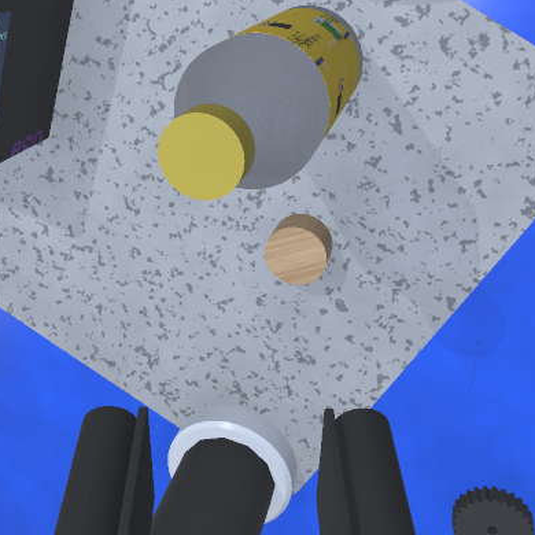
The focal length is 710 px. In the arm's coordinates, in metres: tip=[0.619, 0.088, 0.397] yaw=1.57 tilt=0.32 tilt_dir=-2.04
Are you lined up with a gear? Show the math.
Gear: at (491, 513)
Where the gripper would land: (401, 68)
Offset right in the image ≈ 0.082 m
Offset up in the image ≈ -0.274 m
Image right, in the arm's axes = (cos(yaw), sin(yaw)) = (cos(1.57), sin(1.57)) = (0.001, 1.000)
Image up, in the arm's axes = (-sin(yaw), cos(yaw)) = (-1.000, 0.001)
Move = offset right × image right + offset up × image up = 0.082 × (0.001, 1.000) + (-0.274) × (-1.000, 0.001) = (0.274, 0.082) m
Goal = tip + move = (0.619, 0.088) + (0.274, 0.082) = (0.893, 0.170) m
Length of the move = √(0.274² + 0.082²) = 0.286 m
Lined up (within 0.02 m)? 0.286 ≥ 0.02, so no
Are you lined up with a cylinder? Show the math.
Cylinder: at (298, 248)
Where the gripper would land: (401, 68)
Offset right in the image ≈ -0.048 m
Offset up in the image ≈ -0.103 m
Image right, in the arm's axes = (cos(yaw), sin(yaw)) = (cos(1.57), sin(1.57)) = (0.001, 1.000)
Image up, in the arm's axes = (-sin(yaw), cos(yaw)) = (-1.000, 0.001)
Move = offset right × image right + offset up × image up = -0.048 × (0.001, 1.000) + (-0.103) × (-1.000, 0.001) = (0.103, -0.048) m
Goal = tip + move = (0.619, 0.088) + (0.103, -0.048) = (0.722, 0.040) m
Length of the move = √(0.103² + (-0.048)²) = 0.114 m
Lined up (within 0.02 m)? 0.114 ≥ 0.02, so no
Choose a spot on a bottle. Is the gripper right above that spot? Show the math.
Bottle: at (259, 103)
Where the gripper would land: (401, 68)
Offset right in the image ≈ -0.039 m
Offset up in the image ≈ 0.013 m, after correcting for the viewing angle (in raw pixels, the point is below the landing spot)
Image right, in the arm's axes = (cos(yaw), sin(yaw)) = (cos(1.57), sin(1.57)) = (0.001, 1.000)
Image up, in the arm's axes = (-sin(yaw), cos(yaw)) = (-1.000, 0.001)
Move = offset right × image right + offset up × image up = -0.039 × (0.001, 1.000) + 0.013 × (-1.000, 0.001) = (-0.013, -0.039) m
Goal = tip + move = (0.619, 0.088) + (-0.013, -0.039) = (0.606, 0.049) m
Length of the move = √((-0.013)² + (-0.039)²) = 0.041 m
Lined up (within 0.02 m)? 0.041 ≥ 0.02, so no
